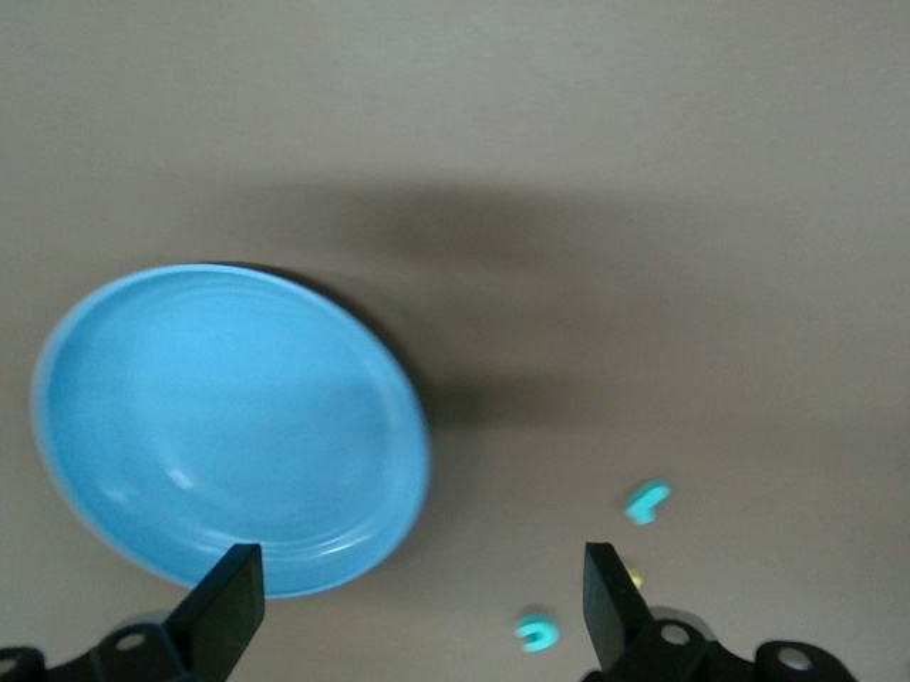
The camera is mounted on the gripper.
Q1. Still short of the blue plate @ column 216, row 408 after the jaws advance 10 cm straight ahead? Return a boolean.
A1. True

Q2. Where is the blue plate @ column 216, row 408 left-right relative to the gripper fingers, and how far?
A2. It's 12.2 cm left.

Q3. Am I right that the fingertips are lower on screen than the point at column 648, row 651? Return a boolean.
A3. False.

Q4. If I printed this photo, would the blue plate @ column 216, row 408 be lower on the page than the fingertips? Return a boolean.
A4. False.

